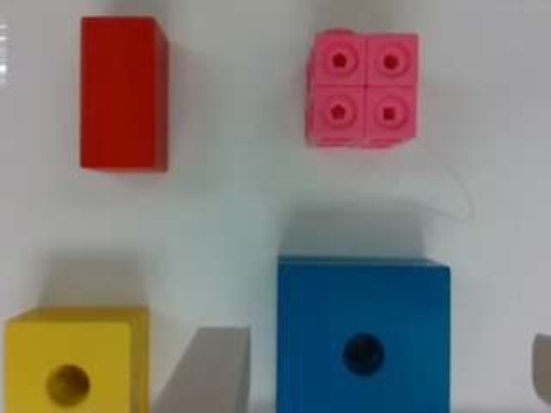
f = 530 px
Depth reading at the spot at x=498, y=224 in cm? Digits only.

24.1

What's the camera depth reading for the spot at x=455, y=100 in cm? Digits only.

23.9

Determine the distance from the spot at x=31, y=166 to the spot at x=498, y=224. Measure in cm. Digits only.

21.1

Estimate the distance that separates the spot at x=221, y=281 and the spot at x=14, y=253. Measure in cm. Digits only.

9.2

